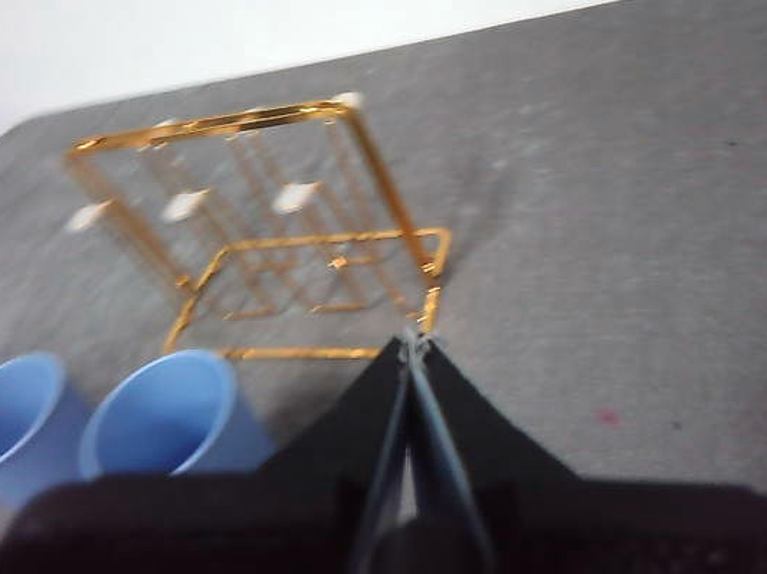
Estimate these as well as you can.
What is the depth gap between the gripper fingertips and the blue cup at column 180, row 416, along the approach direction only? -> 21.8 centimetres
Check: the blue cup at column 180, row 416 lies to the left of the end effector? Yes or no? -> Yes
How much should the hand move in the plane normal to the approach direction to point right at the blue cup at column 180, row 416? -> Left: 14.2 centimetres; down: 17.4 centimetres
